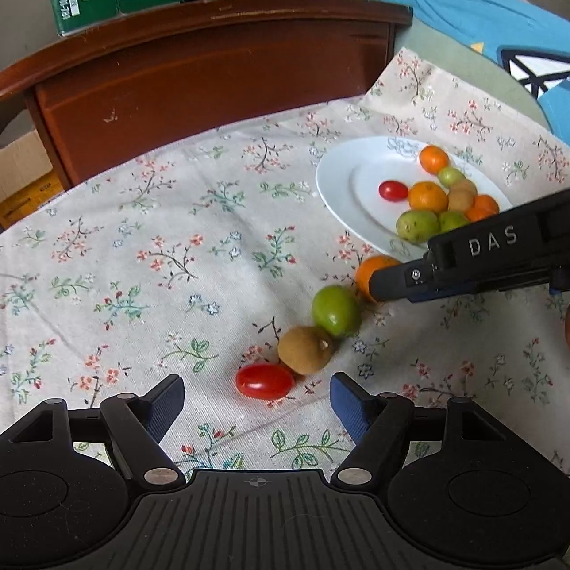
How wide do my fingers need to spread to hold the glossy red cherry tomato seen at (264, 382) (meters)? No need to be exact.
Approximately 0.02 m
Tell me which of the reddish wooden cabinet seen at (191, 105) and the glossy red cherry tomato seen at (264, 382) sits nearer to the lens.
The glossy red cherry tomato
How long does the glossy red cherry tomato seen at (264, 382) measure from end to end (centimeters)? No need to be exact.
Approximately 3 cm
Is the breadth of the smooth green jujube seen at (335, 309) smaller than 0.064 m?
Yep
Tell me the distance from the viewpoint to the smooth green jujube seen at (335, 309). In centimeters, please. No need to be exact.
Approximately 18 cm
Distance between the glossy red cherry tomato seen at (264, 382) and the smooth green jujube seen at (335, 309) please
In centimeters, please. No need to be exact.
Approximately 6 cm
